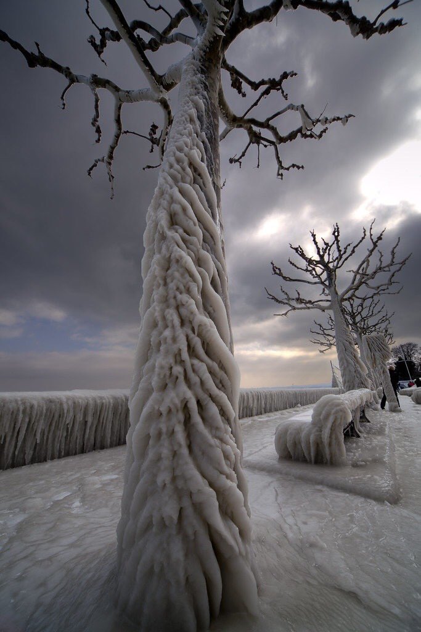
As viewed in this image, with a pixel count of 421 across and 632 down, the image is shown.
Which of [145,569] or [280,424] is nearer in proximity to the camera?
[145,569]

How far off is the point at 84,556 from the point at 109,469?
146cm

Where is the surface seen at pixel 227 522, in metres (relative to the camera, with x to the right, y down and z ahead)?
(0.05, 0.60, 0.69)

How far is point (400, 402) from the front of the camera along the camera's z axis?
30.7 ft

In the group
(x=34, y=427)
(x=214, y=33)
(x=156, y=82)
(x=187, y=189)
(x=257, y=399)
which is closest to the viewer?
(x=187, y=189)

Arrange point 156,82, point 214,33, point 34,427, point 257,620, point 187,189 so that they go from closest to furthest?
point 257,620
point 187,189
point 214,33
point 156,82
point 34,427

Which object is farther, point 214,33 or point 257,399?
point 257,399

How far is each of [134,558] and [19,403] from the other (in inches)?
88.3

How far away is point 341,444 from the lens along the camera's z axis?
1.89m

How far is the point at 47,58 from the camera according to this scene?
2387mm

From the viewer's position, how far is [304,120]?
307 centimetres

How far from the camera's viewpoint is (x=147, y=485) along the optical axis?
688 millimetres

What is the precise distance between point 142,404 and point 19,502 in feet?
4.83

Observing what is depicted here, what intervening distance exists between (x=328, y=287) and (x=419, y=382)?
50.8ft

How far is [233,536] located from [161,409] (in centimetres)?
41

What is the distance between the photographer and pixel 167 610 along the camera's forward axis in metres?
0.58

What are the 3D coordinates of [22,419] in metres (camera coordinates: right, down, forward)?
(-1.76, 0.97, 2.24)

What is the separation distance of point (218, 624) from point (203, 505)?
26 cm

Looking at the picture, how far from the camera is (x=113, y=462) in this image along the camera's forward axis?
2.40m

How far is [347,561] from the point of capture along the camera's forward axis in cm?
87

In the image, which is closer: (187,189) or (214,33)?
(187,189)

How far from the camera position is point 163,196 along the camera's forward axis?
108cm

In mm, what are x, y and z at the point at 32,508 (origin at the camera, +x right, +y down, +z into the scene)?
(-1045, 1131, 1411)
